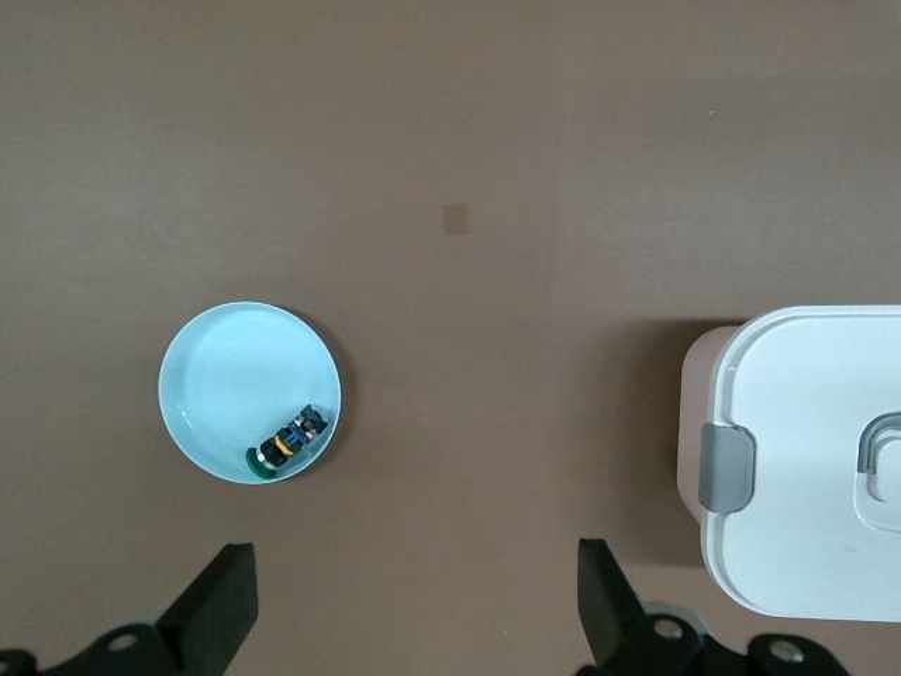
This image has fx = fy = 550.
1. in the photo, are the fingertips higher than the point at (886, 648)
Yes
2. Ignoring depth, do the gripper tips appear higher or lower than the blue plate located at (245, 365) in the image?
Lower
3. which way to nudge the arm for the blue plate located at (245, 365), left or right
Left
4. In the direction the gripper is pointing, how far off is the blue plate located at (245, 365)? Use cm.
39.6 centimeters
